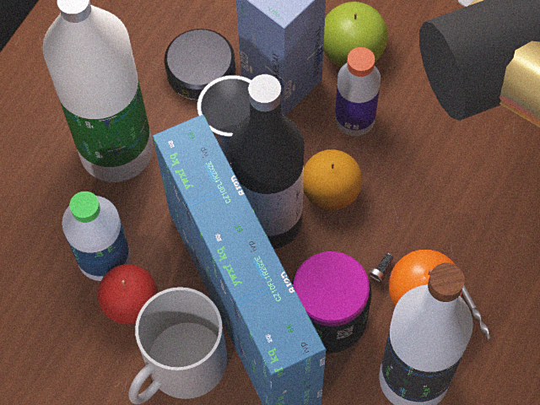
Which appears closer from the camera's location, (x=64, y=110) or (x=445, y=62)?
(x=445, y=62)

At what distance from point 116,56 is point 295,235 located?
0.31 metres

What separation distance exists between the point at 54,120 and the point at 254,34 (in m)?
0.28

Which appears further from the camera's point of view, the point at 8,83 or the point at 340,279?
the point at 8,83

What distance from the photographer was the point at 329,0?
150.6 centimetres

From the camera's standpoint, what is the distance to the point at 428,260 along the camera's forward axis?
1.28m

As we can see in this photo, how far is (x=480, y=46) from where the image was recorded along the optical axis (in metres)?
1.03

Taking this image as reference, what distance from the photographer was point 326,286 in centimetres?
124.0

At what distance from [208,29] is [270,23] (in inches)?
7.52

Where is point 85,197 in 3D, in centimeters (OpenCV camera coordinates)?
(-19.1, -0.5, 123.9)

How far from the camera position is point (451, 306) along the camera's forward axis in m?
1.05

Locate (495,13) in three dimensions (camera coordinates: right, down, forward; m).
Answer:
(0.198, -0.166, 1.049)

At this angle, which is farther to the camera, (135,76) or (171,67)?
(171,67)

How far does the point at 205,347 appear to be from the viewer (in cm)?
131.5

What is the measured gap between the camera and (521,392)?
1.29 metres

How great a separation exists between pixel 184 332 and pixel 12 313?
0.642 ft

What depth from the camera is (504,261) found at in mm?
1356
